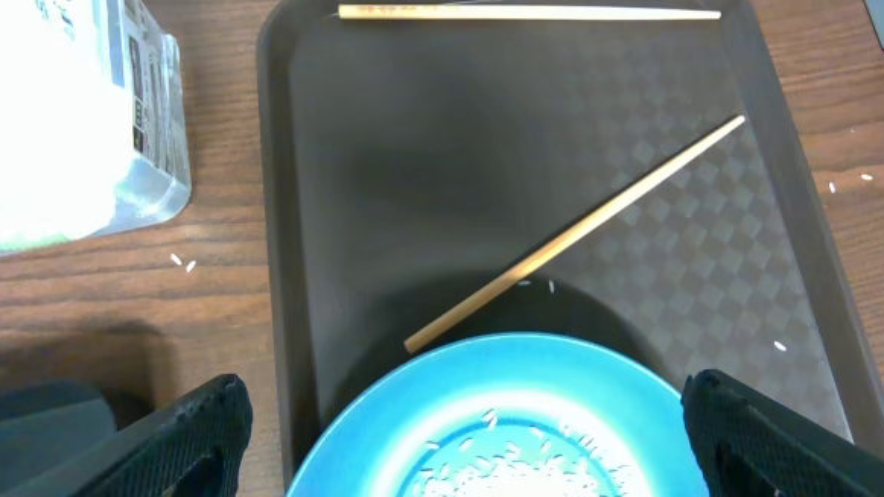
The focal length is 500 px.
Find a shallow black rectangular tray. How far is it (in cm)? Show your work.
Location: (457, 131)
Opposite edges: (268, 237), (818, 208)
Span in pixels = sqrt((818 - 268)^2 + (237 - 208)^2) = 551 px
Physical span ≈ 31.3 cm
Distance = focal length * physical span / span in pixels = 500 * 31.3 / 551 = 28.4 cm
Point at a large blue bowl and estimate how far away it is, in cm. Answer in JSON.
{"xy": [515, 412], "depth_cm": 24.2}
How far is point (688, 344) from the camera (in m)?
0.265
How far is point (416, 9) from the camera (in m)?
0.299
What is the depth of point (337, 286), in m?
0.257
